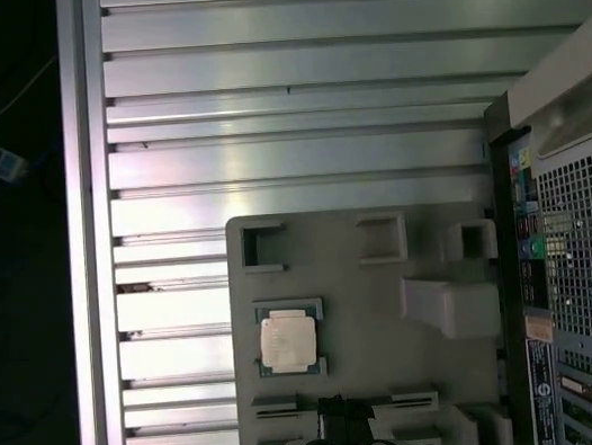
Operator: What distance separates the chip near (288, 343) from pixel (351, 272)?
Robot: 7.7 cm
